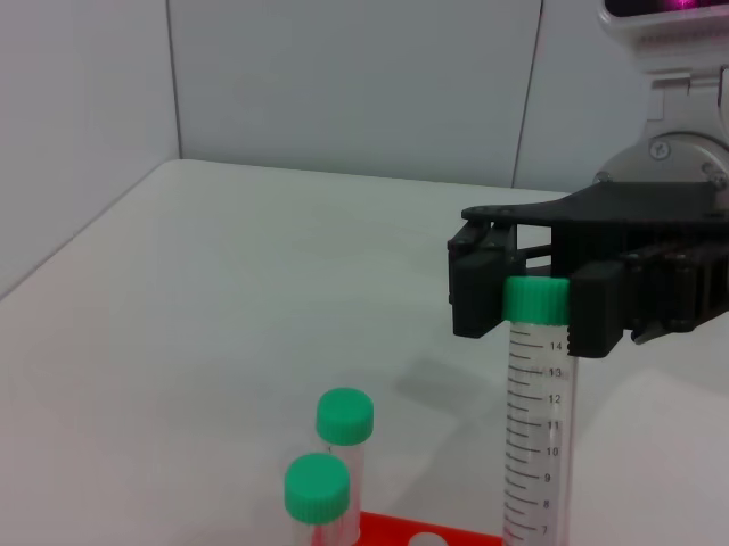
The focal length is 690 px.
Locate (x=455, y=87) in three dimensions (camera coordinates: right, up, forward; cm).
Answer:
(10.5, 20.2, 74.3)

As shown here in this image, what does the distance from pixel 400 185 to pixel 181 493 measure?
1.549 feet

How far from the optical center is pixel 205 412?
16.67 inches

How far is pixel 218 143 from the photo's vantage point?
79.3 centimetres

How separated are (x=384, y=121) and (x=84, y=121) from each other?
31.5 centimetres

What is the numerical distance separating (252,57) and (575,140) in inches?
14.22

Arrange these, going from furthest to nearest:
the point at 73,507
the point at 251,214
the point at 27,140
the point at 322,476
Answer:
1. the point at 251,214
2. the point at 27,140
3. the point at 73,507
4. the point at 322,476

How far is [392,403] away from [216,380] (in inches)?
4.50

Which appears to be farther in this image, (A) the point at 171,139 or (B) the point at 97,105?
(A) the point at 171,139

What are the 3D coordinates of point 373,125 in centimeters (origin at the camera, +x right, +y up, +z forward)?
(1.8, 16.7, 77.0)

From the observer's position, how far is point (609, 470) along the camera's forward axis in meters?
0.403

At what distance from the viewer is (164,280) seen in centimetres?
55.7

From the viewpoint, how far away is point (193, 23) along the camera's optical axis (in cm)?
72.9

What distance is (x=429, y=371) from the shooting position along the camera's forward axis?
0.474 metres

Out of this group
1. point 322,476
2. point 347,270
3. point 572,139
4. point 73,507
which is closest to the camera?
point 322,476

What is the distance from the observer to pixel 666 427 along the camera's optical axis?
439 mm

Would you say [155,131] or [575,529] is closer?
[575,529]

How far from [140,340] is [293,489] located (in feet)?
0.977

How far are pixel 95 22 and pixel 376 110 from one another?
0.979 feet

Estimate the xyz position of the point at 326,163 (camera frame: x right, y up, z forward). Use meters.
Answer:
(-0.035, 0.130, 0.796)

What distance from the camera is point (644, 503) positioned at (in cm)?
38.2

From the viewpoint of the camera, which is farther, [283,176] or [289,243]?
[283,176]

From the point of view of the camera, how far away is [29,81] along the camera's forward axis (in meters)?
0.512
